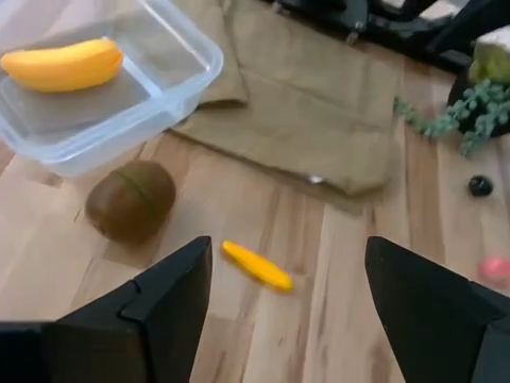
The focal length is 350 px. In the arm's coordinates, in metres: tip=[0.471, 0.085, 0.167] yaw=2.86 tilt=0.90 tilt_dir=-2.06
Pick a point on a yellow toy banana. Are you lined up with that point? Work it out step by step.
Yellow toy banana: at (69, 68)
Where the gripper would land, going straight down: (219, 333)
Offset right in the picture ≈ -0.147 m
Offset up in the picture ≈ 0.198 m
Picture right, in the arm's axes = (cos(yaw), sin(yaw)) = (cos(2.86), sin(2.86)) = (-0.961, 0.278)
Picture up, in the arm's axes = (-sin(yaw), cos(yaw)) = (-0.278, -0.961)
Move = offset right · picture right + offset up · picture up = -0.147 · (-0.961, 0.278) + 0.198 · (-0.278, -0.961) = (0.086, -0.231) m
Goal = tip + move = (0.471, 0.085) + (0.086, -0.231) = (0.557, -0.146) m
Length of the move = √(0.086² + (-0.231)²) = 0.246 m
Lined up (within 0.02 m)? 0.246 ≥ 0.02, so no
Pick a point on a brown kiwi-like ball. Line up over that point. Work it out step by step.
Brown kiwi-like ball: at (131, 198)
Where the gripper would land, going straight down: (219, 333)
Offset right in the picture ≈ -0.074 m
Offset up in the picture ≈ 0.079 m
Picture right, in the arm's axes = (cos(yaw), sin(yaw)) = (cos(2.86), sin(2.86)) = (-0.961, 0.278)
Picture up, in the arm's axes = (-sin(yaw), cos(yaw)) = (-0.278, -0.961)
Move = offset right · picture right + offset up · picture up = -0.074 · (-0.961, 0.278) + 0.079 · (-0.278, -0.961) = (0.049, -0.096) m
Goal = tip + move = (0.471, 0.085) + (0.049, -0.096) = (0.520, -0.011) m
Length of the move = √(0.049² + (-0.096)²) = 0.108 m
Lined up already (within 0.02 m)? 0.108 ≥ 0.02, so no
